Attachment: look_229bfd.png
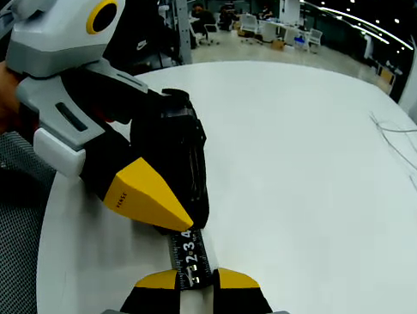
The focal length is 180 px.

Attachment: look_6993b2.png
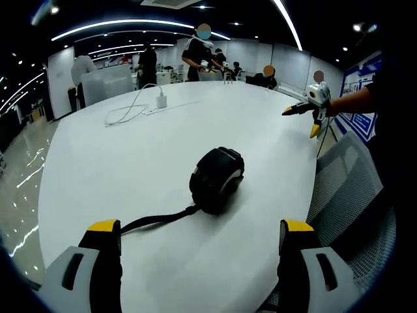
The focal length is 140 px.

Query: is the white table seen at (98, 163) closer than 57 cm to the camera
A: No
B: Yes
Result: B
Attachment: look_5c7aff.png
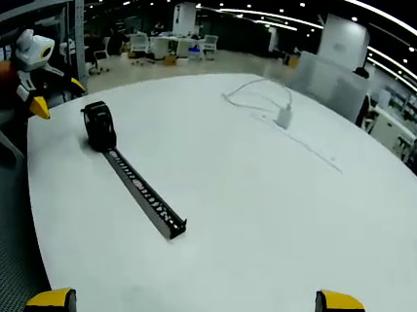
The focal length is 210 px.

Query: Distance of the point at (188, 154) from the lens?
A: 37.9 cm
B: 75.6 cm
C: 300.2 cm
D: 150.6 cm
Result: A
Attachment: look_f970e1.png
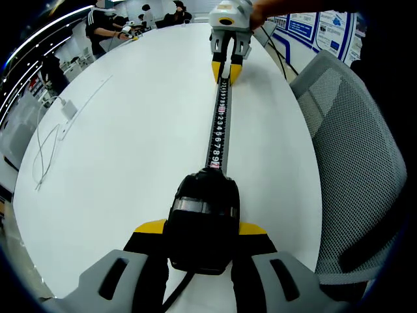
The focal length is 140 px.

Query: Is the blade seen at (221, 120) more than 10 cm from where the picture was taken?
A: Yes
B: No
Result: A
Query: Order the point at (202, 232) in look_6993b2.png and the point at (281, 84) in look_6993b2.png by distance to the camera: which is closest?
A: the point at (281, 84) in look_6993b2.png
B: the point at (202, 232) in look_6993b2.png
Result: B
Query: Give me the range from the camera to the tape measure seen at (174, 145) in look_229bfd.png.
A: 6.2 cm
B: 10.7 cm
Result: B
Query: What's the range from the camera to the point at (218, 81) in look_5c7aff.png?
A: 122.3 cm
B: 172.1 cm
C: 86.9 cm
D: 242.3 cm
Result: C
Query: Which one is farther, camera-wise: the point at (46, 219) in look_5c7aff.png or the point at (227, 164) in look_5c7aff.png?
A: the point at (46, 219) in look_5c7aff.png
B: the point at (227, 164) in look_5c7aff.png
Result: B
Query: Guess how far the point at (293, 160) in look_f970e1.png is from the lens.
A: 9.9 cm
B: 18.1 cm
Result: B
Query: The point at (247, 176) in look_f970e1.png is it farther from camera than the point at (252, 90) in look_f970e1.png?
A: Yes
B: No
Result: B
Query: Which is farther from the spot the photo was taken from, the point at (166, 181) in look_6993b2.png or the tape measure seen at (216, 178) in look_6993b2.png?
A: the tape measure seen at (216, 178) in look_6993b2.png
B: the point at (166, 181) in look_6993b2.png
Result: B
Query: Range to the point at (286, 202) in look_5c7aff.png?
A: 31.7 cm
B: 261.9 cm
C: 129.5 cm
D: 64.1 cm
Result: A
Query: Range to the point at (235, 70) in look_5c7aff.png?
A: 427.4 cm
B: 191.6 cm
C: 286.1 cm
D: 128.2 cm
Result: A
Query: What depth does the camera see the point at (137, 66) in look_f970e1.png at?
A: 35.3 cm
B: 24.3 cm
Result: A
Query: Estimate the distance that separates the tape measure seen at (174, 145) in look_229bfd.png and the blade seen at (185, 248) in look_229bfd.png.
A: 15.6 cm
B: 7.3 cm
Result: B
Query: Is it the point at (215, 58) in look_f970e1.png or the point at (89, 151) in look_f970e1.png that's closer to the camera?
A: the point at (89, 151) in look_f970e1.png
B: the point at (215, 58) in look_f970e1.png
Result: A
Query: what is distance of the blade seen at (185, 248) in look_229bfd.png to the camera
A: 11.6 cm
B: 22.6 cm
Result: A
